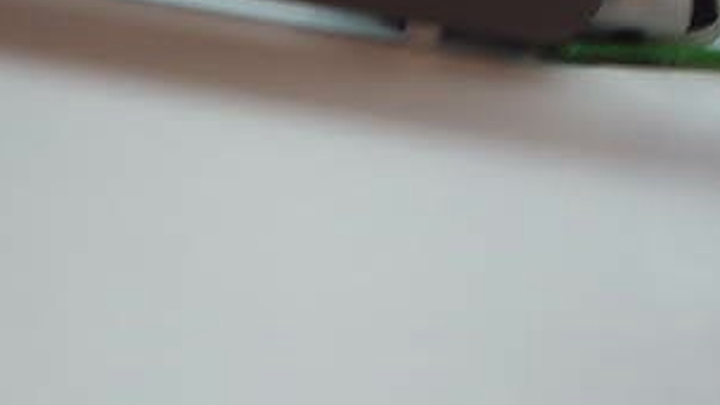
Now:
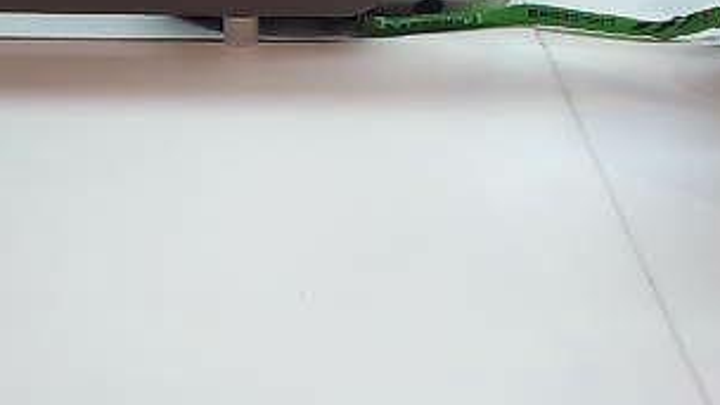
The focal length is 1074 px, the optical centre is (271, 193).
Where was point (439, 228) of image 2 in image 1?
[607, 343]
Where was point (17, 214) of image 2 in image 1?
[177, 247]
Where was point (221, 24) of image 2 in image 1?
[402, 27]
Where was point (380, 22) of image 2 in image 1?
[571, 48]
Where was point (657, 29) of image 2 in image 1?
out of view
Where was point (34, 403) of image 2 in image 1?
out of view
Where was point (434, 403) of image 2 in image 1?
out of view
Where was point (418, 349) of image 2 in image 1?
out of view
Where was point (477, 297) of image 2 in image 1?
out of view
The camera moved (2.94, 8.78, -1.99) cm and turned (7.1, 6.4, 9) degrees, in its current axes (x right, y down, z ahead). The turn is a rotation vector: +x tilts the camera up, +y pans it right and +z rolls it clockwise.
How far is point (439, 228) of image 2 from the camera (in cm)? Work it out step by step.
In image 1: (607, 343)
Lens distortion: small
With the camera's turn undone = (607, 343) rotated by (-7.1, -6.4, -9) degrees = (515, 429)
Disparity in y = 429 - 228 = 201 px
Pixels from centre = 429 - 193 = 236 px
Depth = (focal length · move down - pixels from centre · move ahead) / disparity = (1074 · 8.78 - 236 · (-1.99)) / 201 = (9429.72 - (-469.64)) / 201 = 9899.36 / 201 = 49.3 cm
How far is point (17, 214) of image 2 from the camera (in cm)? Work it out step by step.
In image 1: (177, 247)
Lens distortion: small
With the camera's turn undone = (177, 247) rotated by (-7.1, -6.4, -9) degrees = (73, 408)
Disparity in y = 408 - 214 = 194 px
Pixels from centre = 408 - 193 = 215 px
Depth = (focal length · move down - pixels from centre · move ahead) / disparity = (1074 · 8.78 - 215 · (-1.99)) / 194 = (9429.72 - (-427.85)) / 194 = 9857.57 / 194 = 50.8 cm
